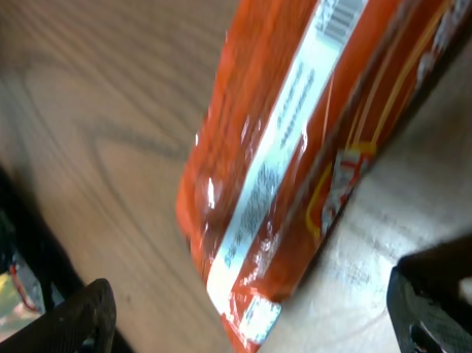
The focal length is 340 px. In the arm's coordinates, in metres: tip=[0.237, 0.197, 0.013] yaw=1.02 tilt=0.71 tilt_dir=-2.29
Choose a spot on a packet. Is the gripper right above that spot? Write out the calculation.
Packet: at (267, 213)
Where the gripper would land: (268, 284)
Gap right in the picture ≈ 0.001 m
Gap up in the picture ≈ 0.025 m
Picture right, in the arm's axes = (cos(yaw), sin(yaw)) = (cos(1.02), sin(1.02)) = (0.523, 0.852)
Picture up, in the arm's axes = (-sin(yaw), cos(yaw)) = (-0.852, 0.523)
Move = gap right × picture right + gap up × picture up = 0.001 × (0.523, 0.852) + 0.025 × (-0.852, 0.523) = (-0.021, 0.014) m
Goal = tip + move = (0.237, 0.197) + (-0.021, 0.014) = (0.216, 0.211) m
Length of the move = √((-0.021)² + 0.014²) = 0.025 m
Lined up (within 0.02 m)? 0.025 ≥ 0.02, so no
